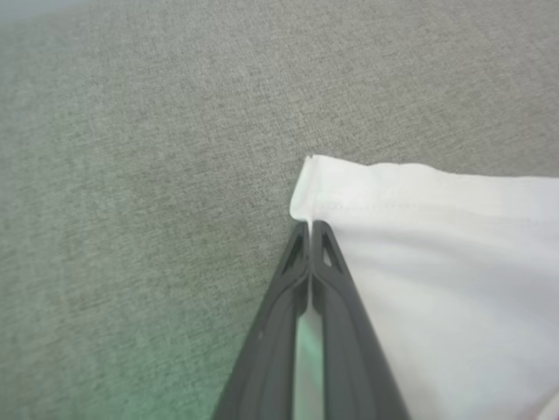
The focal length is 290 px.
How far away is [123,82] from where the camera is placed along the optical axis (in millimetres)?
112

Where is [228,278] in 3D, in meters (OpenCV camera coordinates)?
(-0.015, 0.021, 0.087)

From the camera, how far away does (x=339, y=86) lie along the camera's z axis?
10.8cm

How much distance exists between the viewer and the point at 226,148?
0.333 feet

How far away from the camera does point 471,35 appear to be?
0.362 ft

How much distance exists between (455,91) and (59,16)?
0.165 metres

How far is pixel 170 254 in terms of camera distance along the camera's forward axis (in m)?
0.090

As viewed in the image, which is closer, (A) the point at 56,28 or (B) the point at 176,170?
(B) the point at 176,170

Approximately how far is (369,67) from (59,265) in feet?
0.416

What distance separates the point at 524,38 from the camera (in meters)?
0.111

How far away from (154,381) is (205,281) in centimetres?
3.0

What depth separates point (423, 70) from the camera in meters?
0.107

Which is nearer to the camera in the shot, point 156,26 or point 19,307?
point 19,307

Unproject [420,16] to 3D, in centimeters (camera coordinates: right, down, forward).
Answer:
(5.9, -8.1, 11.4)

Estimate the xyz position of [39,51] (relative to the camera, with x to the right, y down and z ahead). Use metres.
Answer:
(-0.096, -0.064, 0.120)

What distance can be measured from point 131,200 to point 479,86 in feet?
0.440

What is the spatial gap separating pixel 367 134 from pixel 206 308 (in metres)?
0.080

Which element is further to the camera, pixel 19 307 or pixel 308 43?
pixel 308 43

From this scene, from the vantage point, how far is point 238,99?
0.108 m

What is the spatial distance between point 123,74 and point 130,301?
0.276 ft

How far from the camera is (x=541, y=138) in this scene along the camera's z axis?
9.9 cm
